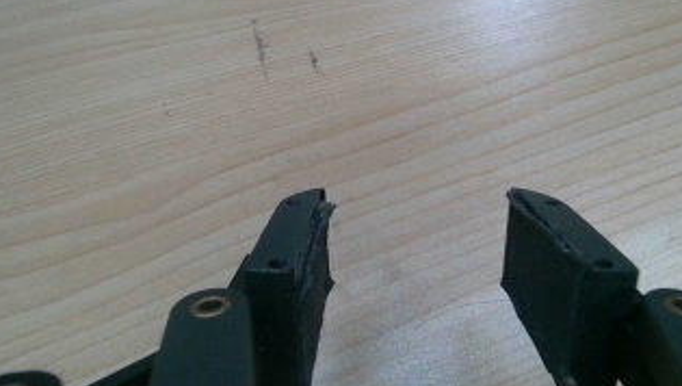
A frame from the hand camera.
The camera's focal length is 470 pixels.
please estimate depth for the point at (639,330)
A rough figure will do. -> The depth is 0.07 meters.
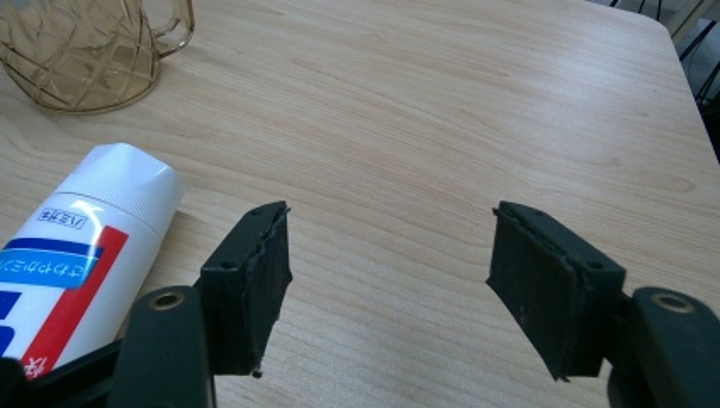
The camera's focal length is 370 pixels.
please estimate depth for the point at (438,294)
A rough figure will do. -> The depth is 0.15 meters.
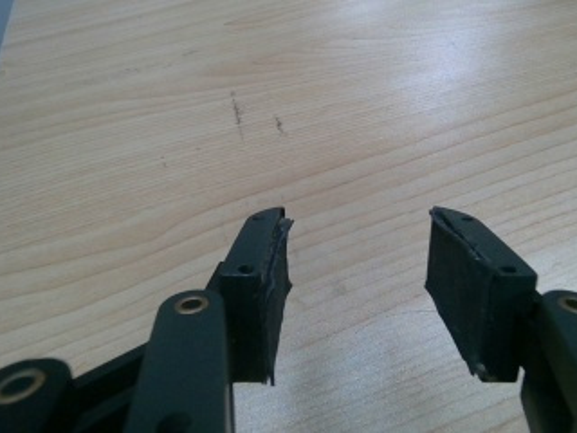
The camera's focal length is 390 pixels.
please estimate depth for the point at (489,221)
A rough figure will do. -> The depth is 0.16 meters.
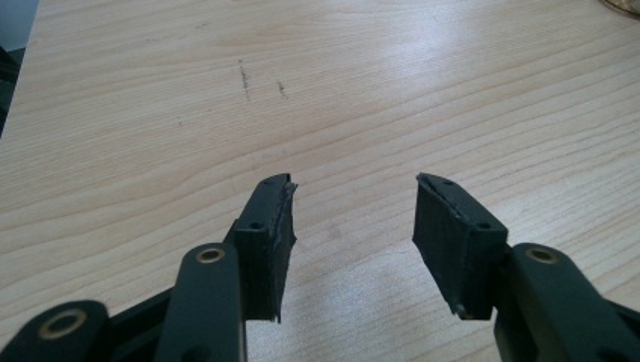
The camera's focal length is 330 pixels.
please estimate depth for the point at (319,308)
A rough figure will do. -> The depth is 0.13 meters.
